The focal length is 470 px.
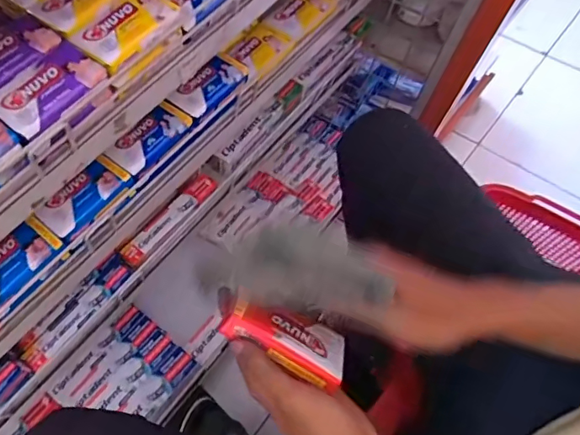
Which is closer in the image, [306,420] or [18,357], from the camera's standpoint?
[306,420]

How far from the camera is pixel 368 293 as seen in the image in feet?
1.086

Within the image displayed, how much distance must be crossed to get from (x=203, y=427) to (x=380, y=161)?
0.540m

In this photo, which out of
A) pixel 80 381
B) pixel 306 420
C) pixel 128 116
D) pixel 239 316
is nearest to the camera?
pixel 306 420

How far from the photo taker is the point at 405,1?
2.713 ft

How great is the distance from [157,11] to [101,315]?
1.236ft

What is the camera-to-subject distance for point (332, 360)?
0.364 meters

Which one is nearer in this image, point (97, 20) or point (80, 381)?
point (97, 20)

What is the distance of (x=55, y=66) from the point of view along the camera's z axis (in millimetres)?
330

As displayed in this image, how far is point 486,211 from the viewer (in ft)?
1.908

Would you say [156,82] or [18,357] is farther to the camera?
[18,357]

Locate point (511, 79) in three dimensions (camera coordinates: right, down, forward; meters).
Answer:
(0.569, -0.366, 1.383)

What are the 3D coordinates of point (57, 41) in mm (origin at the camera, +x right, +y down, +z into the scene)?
(-186, -141, 350)

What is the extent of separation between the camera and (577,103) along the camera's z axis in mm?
1415

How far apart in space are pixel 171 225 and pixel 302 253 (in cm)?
34.4

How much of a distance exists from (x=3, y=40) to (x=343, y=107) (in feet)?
2.892

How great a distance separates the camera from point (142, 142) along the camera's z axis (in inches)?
18.81

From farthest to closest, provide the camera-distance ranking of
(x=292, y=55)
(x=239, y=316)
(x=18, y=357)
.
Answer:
(x=292, y=55), (x=18, y=357), (x=239, y=316)

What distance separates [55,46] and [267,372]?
0.969 feet

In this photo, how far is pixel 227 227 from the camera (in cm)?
92.8

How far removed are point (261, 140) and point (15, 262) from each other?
40.9 cm

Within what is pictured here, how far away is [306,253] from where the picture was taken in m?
0.326

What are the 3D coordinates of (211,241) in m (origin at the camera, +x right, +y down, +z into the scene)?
(-0.159, 0.047, 0.919)
